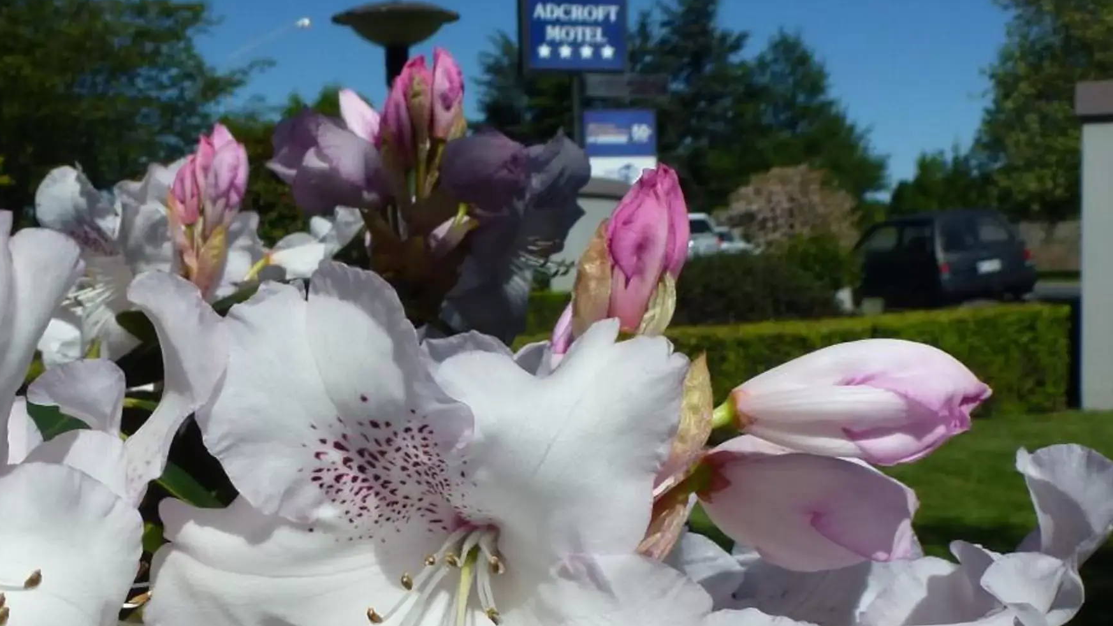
(1) Estimate the pink flower bud located at [861, 401]'s real width, not how big it looks in the image. Answer in centimeters. Roughly is fine.
Solution: From the image, the width of the pink flower bud located at [861, 401] is estimated at 2 cm.
(2) Next: overall length of the pink flower bud located at [861, 401]. Answer in centimeters. Roughly is fine.
Solution: The longest measurement of the pink flower bud located at [861, 401] is around 5 cm.
(3) Let me know the depth of the pink flower bud located at [861, 401]. Answer in centimeters. Roughly is fine.
Solution: The pink flower bud located at [861, 401] lies at roughly 42 cm from the camera.
